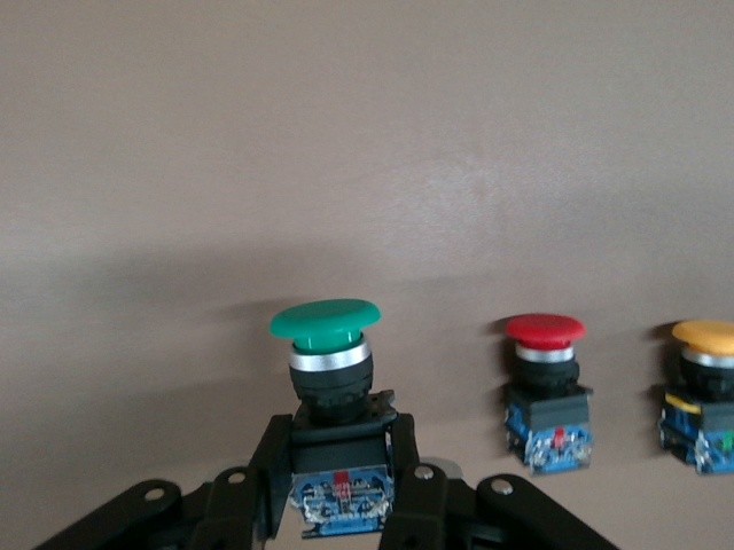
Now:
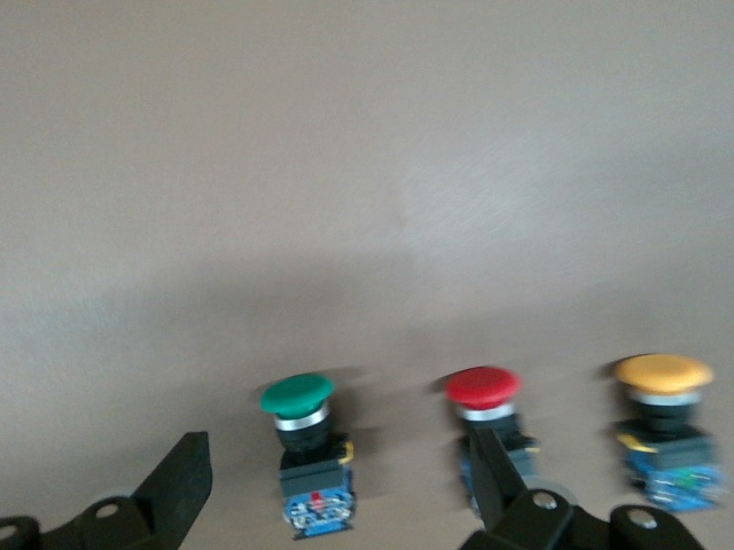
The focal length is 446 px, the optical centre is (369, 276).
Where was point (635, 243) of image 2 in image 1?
[700, 209]
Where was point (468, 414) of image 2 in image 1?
[530, 354]
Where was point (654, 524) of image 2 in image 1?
on the gripper
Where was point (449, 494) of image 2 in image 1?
[489, 441]
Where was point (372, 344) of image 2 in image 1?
[433, 278]
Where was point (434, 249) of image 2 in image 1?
[508, 187]
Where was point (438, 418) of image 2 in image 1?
[489, 362]
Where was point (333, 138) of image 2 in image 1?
[421, 56]
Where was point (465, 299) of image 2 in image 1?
[531, 243]
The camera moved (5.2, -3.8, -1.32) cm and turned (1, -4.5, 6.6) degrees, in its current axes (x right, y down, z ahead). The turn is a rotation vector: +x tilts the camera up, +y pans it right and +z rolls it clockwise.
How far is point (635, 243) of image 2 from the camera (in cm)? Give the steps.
Match in image 1: (700, 209)
Lens distortion: small
Without the rotation = (700, 209) rotated by (-1, 4.5, -6.6) degrees = (746, 171)
Shift in x = 746 - 635 = 111 px
Pixels from centre = 746 - 369 = 377 px
Depth = (focal length * move right - pixels from centre * move ahead) / shift = (446 * 5.2 - 377 * (-1.32)) / 111 = (2319.2 - (-497.64)) / 111 = 2816.84 / 111 = 25.4 cm
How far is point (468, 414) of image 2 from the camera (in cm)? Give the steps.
Match in image 1: (530, 354)
Lens distortion: small
Without the rotation = (530, 354) rotated by (-1, 4.5, -6.6) degrees = (580, 343)
Shift in x = 580 - 468 = 112 px
Pixels from centre = 580 - 369 = 211 px
Depth = (focal length * move right - pixels from centre * move ahead) / shift = (446 * 5.2 - 211 * (-1.32)) / 112 = (2319.2 - (-278.52)) / 112 = 2597.72 / 112 = 23.2 cm
